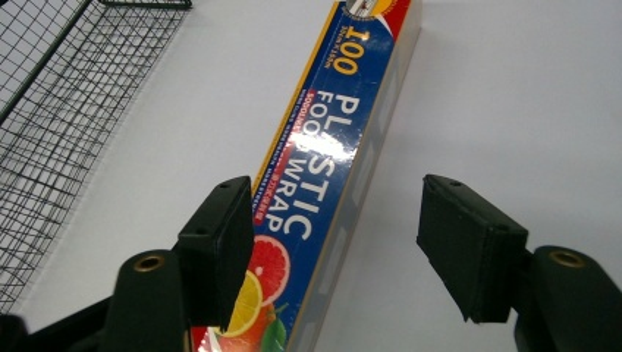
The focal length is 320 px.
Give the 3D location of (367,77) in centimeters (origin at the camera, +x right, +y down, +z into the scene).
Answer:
(3.3, -5.7, 18.5)

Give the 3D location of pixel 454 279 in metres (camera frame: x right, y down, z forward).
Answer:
(0.036, 0.026, 0.081)

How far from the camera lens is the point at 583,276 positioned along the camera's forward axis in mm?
60

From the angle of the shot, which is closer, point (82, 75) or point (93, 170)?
point (93, 170)

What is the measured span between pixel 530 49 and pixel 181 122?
28.2 cm

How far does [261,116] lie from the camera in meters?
0.264

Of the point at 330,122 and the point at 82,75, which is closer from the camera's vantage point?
the point at 330,122

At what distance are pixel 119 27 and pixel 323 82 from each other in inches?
12.33

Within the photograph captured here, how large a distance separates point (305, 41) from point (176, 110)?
13.3cm

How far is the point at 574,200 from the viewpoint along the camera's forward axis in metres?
0.183

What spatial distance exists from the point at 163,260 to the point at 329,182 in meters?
0.109

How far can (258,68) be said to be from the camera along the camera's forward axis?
0.938 ft

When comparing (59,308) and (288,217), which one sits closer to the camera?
(288,217)

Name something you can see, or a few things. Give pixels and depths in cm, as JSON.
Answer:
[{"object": "box", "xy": [323, 182], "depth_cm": 16.6}]

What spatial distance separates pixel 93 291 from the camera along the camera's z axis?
24.2 centimetres

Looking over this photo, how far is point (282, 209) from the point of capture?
166 mm

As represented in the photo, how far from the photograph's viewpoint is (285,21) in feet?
0.982

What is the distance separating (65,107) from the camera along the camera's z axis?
0.337 m
